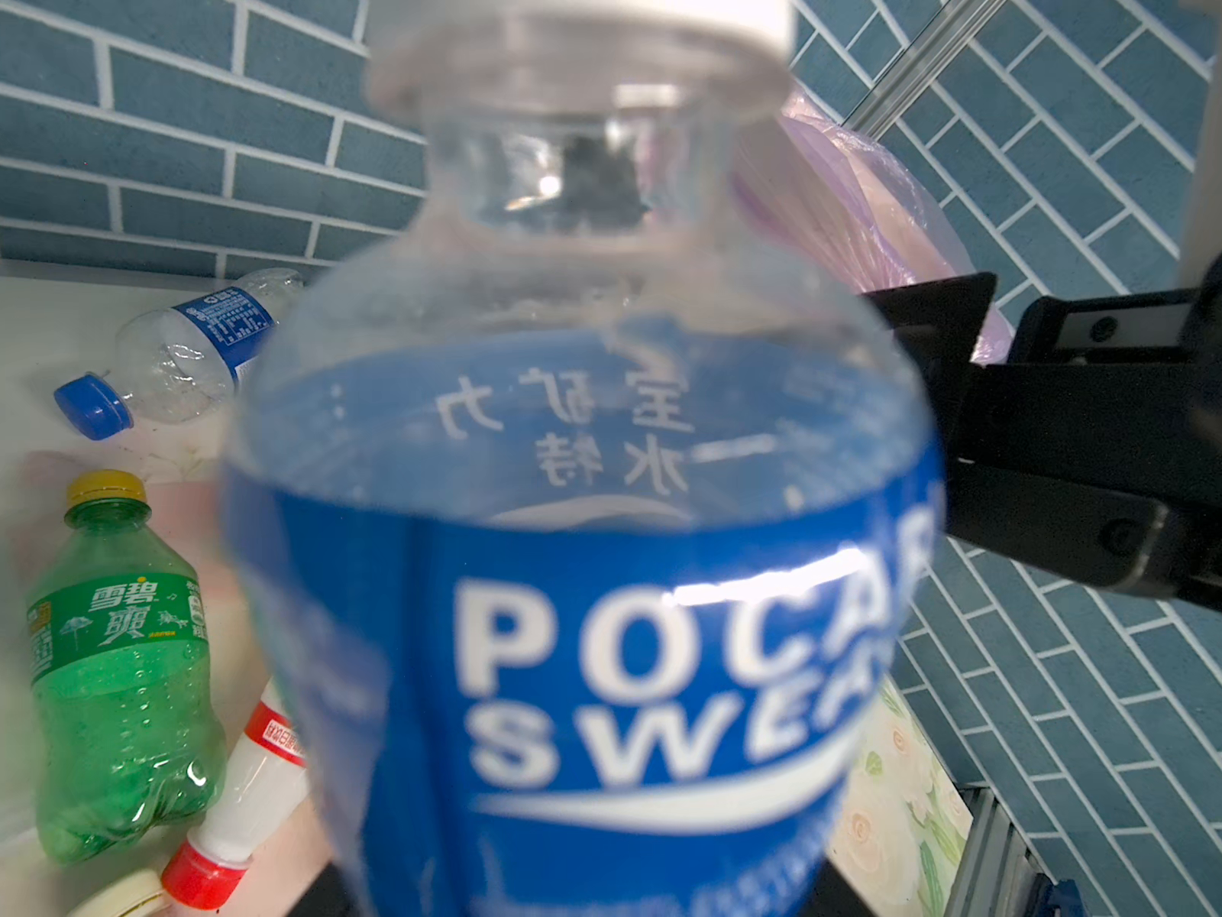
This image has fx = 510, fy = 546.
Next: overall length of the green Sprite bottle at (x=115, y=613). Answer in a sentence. In the real world, the longest dimension of the green Sprite bottle at (x=115, y=613) is about 15.9 centimetres.
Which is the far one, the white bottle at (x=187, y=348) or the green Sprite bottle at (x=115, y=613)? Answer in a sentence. Depth comparison of the white bottle at (x=187, y=348) and the green Sprite bottle at (x=115, y=613): the farther is the white bottle.
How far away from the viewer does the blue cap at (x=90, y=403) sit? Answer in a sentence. The distance between the lens and the blue cap at (x=90, y=403) is 27.6 centimetres.
